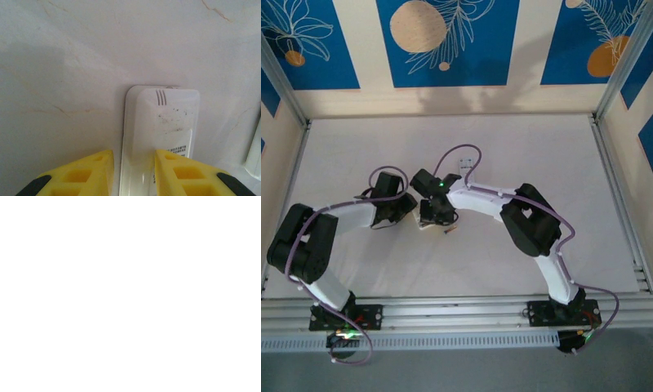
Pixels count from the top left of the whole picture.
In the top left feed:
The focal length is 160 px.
1. gripper to the remote control at [163, 118]: go left or go right?
Options: left | right
right
2. What vertical correction in the tool frame aligns the tool tip with the remote control at [163, 118]?
Options: 2.0 centimeters up | 2.0 centimeters down
2.0 centimeters up
3. What's the depth to the remote control at [163, 118]?
Options: 9.4 centimeters | 4.8 centimeters
9.4 centimeters
